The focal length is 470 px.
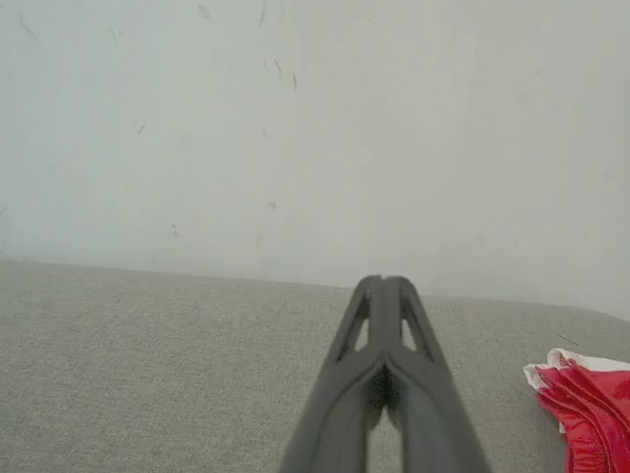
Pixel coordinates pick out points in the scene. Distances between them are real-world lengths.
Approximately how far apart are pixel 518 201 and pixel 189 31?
0.428m

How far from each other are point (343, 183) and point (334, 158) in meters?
0.033

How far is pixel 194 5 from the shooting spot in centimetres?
54.8

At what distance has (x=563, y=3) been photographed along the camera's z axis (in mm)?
480

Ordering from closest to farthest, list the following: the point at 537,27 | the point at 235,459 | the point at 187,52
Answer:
the point at 235,459, the point at 537,27, the point at 187,52

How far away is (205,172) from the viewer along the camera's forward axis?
24.16 inches

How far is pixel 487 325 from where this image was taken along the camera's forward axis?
424mm

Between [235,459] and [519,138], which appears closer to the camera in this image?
[235,459]

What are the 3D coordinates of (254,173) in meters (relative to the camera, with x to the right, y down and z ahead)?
(-0.072, -0.077, 0.603)

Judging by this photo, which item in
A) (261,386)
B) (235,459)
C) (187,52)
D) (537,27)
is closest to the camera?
(235,459)

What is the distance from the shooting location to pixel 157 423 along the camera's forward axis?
294mm

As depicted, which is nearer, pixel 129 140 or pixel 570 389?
pixel 570 389

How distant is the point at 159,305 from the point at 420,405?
15.83 inches

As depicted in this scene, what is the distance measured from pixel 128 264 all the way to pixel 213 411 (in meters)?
0.422

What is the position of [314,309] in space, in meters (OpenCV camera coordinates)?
(0.000, 0.068, 0.445)

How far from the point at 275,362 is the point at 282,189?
0.955 feet

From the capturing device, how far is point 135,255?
2.201 feet

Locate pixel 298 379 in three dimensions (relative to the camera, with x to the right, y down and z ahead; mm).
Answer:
(-12, 102, 336)

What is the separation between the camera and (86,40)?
58.2 cm

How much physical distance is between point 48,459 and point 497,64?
20.78 inches

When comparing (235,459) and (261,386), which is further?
(261,386)

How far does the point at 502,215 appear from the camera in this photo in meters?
0.565

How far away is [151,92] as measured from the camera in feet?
1.936
